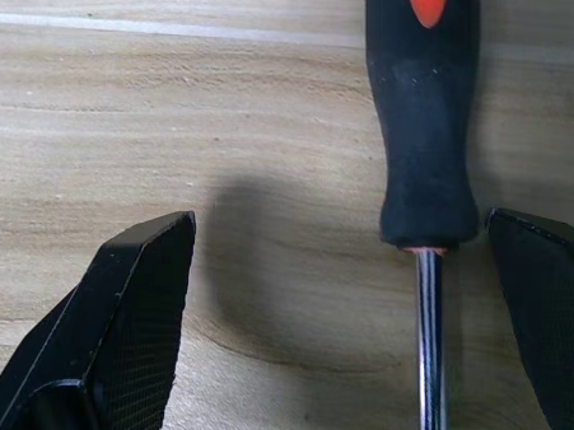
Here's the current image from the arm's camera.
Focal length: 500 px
What's the camera's distance to the point at x=113, y=402, in metres? No need to be exact. Return JSON.
=> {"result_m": 0.07}
Let me know the depth of the screwdriver located at x=425, y=69. [metres] No need to be exact. Return JSON.
=> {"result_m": 0.10}
Compare the point at x=550, y=214 with the point at x=43, y=190: which one is closer to the camera? Return JSON.
=> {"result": "point at x=550, y=214"}
What's the distance from my viewpoint to the point at x=329, y=311, in metres? No need to be exact. Return JSON.
=> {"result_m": 0.11}
